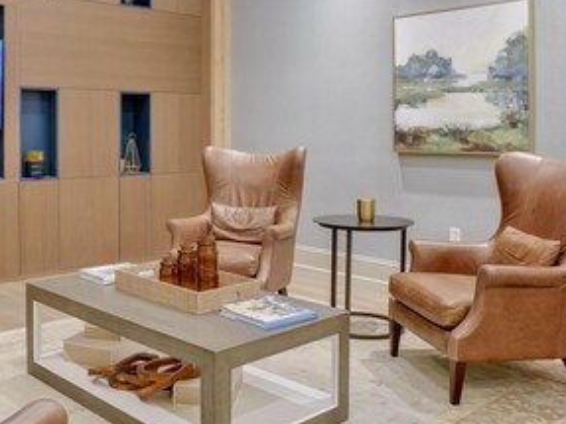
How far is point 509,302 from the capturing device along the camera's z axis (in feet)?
10.2

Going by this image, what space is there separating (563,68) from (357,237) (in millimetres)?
1856

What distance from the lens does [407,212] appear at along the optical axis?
5177mm

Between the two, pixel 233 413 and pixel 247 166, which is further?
pixel 247 166

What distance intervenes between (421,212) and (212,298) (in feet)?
8.84

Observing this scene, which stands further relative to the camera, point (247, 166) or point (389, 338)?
point (247, 166)

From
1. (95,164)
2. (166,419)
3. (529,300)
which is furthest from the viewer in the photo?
(95,164)

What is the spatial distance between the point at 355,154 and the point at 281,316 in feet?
9.92

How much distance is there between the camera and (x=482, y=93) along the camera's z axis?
4.72 m

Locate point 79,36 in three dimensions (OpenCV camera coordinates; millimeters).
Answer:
(-1685, -1456, 5338)

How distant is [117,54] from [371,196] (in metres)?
2.45

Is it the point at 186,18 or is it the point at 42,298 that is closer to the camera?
the point at 42,298

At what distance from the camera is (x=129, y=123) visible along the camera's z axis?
620 centimetres

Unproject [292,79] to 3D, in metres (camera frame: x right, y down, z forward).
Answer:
(0.07, -1.15, 5.84)

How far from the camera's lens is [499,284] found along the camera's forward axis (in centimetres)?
306

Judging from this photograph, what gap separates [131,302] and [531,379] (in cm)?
193

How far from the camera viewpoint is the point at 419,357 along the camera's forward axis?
370 cm

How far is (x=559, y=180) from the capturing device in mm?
3528

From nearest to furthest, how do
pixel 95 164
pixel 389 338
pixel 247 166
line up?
pixel 389 338
pixel 247 166
pixel 95 164

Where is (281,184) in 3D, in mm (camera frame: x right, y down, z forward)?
(-27, -192, 4599)

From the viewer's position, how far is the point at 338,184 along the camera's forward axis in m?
5.57

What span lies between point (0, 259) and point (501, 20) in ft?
13.0

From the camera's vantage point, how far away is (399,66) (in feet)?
16.7
